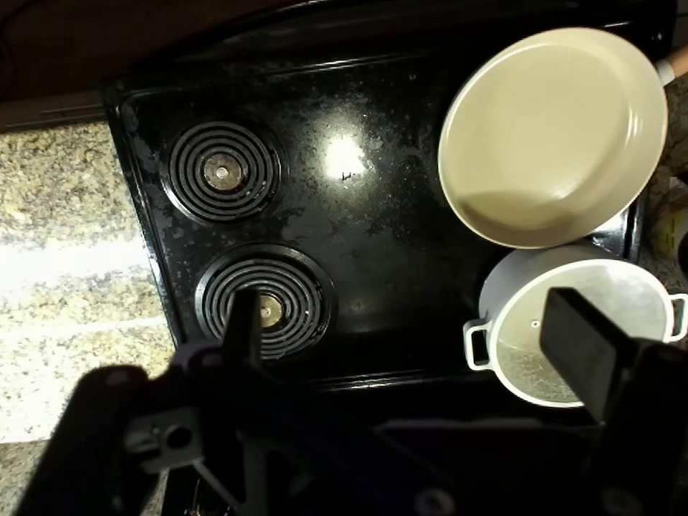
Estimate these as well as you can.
How far apart, point to point, are the cream pan located at 552,135 and the stove located at 362,214 in cm? Just the number. 28
camera to the stove located at 362,214 distance pls
(in cm) Just the number. 79
How far is the cream pan located at 552,135 from me, looking through this camera in cm? Just the number. 76
Tell me the distance from the viewpoint to pixel 294,173. (in cm) Just the number. 75
